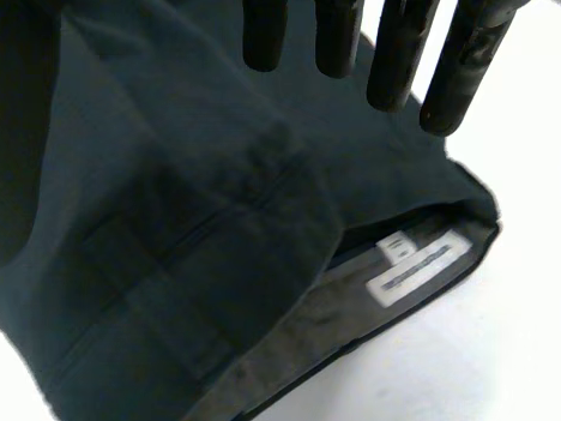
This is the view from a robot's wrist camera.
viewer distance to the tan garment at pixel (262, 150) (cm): no tan garment in this image
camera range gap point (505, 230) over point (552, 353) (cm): 5.2
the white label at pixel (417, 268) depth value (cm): 27.4
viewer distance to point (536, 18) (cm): 56.5
